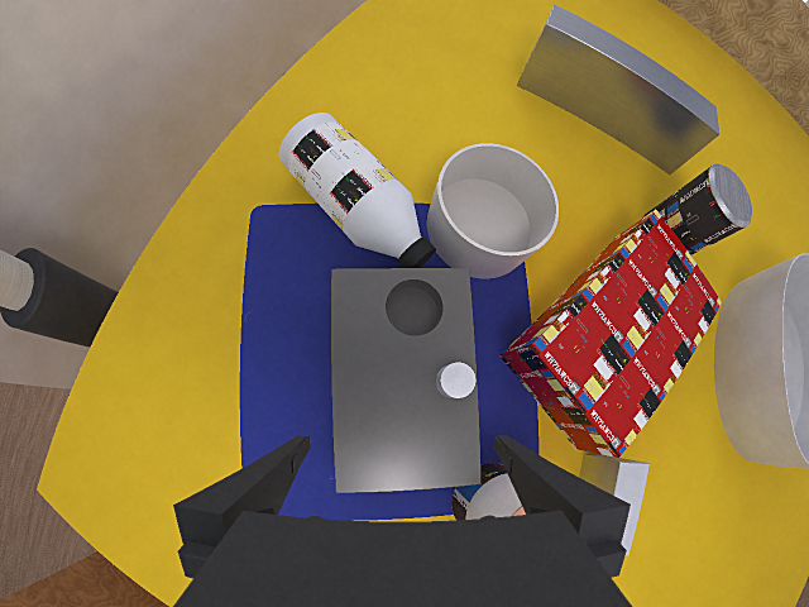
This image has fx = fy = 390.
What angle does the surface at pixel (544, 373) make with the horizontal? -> About 89 deg
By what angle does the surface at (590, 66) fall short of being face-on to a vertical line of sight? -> About 90 deg
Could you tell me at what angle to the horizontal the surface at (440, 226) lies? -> About 89 deg
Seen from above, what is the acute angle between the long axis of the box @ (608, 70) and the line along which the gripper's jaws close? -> About 24 deg
